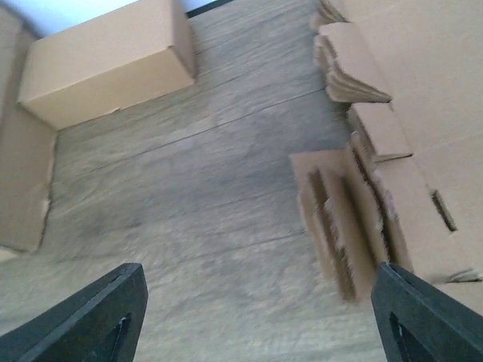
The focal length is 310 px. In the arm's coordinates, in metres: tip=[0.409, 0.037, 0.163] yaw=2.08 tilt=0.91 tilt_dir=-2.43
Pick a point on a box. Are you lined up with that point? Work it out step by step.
Box: pixel (126, 57)
Spot straight below the gripper: (312, 304)
Offset right in the image ≈ -0.157 m
Offset up in the image ≈ 0.221 m
Image right, in the arm's axes = (cos(yaw), sin(yaw)) = (cos(2.08), sin(2.08)) = (-0.487, 0.873)
Image up, in the arm's axes = (-sin(yaw), cos(yaw)) = (-0.873, -0.487)
Move = offset right × image right + offset up × image up = -0.157 × (-0.487, 0.873) + 0.221 × (-0.873, -0.487) = (-0.116, -0.245) m
New position = tip + move = (0.409, 0.037) + (-0.116, -0.245) = (0.293, -0.208) m
Length of the move = √((-0.116)² + (-0.245)²) = 0.271 m
Lined up (within 0.02 m)? 0.271 ≥ 0.02, so no
